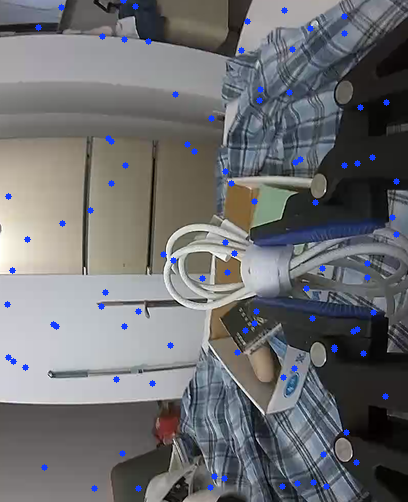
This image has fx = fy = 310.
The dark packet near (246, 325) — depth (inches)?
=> 12.0
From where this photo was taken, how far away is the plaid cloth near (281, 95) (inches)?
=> 12.5
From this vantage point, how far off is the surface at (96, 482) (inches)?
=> 86.3
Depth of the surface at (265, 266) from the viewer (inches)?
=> 4.6
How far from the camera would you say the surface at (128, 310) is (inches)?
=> 66.6
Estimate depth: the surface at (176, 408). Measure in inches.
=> 114.4
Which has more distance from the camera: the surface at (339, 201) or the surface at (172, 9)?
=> surface at (172, 9)
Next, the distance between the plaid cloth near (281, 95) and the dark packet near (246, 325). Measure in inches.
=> 10.0
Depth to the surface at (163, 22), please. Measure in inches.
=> 43.7
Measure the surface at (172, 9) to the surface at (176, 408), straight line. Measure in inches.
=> 127.6
